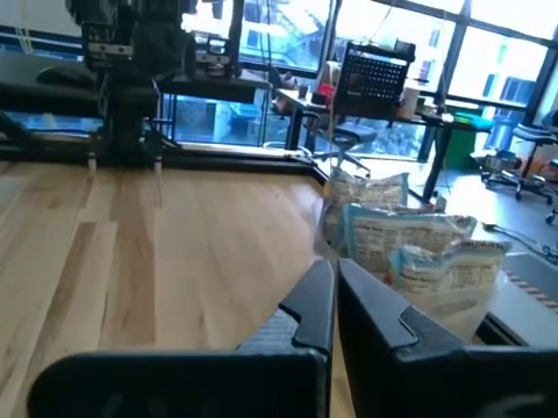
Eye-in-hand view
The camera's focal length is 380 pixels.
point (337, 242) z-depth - 16 in
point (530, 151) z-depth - 167 in
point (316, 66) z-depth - 145 in
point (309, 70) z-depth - 145 in
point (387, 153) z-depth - 167 in
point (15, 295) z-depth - 14 in
